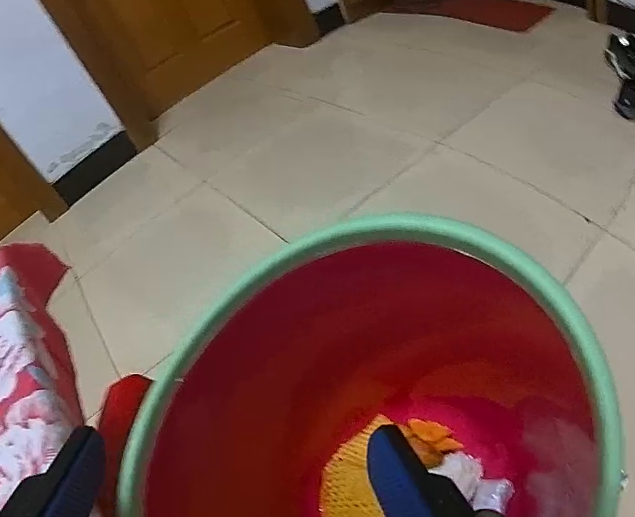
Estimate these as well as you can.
What's the depth of pixel column 232, row 95 in this frame? 1.73m
What is the Euclidean distance between pixel column 105, row 167 and pixel column 184, row 120? 0.38m
Pixel column 184, row 120 and pixel column 396, row 478: which is further from the camera? pixel column 184, row 120
From where this photo was taken, how far away is pixel column 518, row 111? 1.18m
What's the distance from my viewpoint to pixel column 105, row 167? 1.58m
how far is pixel column 518, row 111 from pixel column 396, row 478 in real life 1.33m
distance camera pixel column 382, row 137 1.24m
What's the depth to pixel column 446, row 232? 0.21m
